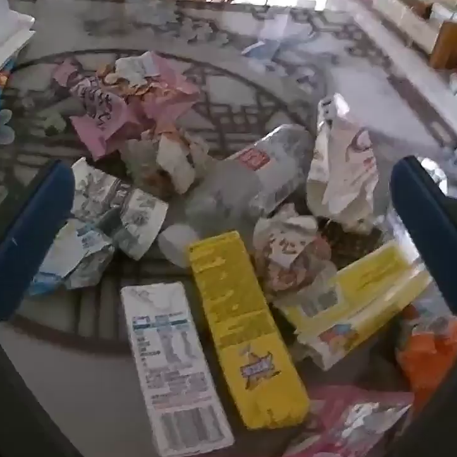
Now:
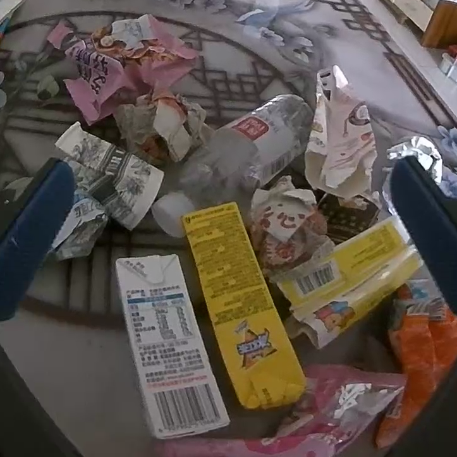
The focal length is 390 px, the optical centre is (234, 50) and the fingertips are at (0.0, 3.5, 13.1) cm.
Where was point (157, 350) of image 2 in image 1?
[161, 373]
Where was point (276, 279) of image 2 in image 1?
[280, 304]
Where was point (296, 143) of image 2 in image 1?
[298, 172]
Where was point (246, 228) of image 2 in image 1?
[249, 255]
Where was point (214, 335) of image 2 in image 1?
[218, 358]
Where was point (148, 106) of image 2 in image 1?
[152, 141]
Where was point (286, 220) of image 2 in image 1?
[287, 247]
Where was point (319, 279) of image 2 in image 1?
[323, 302]
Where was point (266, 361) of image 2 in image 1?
[270, 383]
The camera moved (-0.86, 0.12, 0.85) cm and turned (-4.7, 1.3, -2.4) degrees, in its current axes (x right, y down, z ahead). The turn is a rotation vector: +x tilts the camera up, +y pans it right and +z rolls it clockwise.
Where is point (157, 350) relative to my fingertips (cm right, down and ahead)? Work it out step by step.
Match in image 1: (161, 373)
Lens distortion: too large to triangulate
Estimated depth ~ 15.2 cm
Right of the camera ~ -3.9 cm
Down from the camera ~ 15.3 cm
Offset = (right, down, depth) - fingertips = (-3.9, 15.3, 15.2) - (0.0, 3.5, 13.1) = (-3.9, 11.8, 2.1) cm
Is that point where the fingertips would close? no
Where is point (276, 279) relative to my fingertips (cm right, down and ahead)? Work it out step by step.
Match in image 1: (280, 304)
Lens distortion: too large to triangulate
Estimated depth ~ 21.4 cm
Right of the camera ~ 2.7 cm
Down from the camera ~ 14.4 cm
Offset = (right, down, depth) - fingertips = (2.7, 14.4, 21.4) - (0.0, 3.5, 13.1) = (2.7, 10.9, 8.3) cm
Is that point where the fingertips would close? no
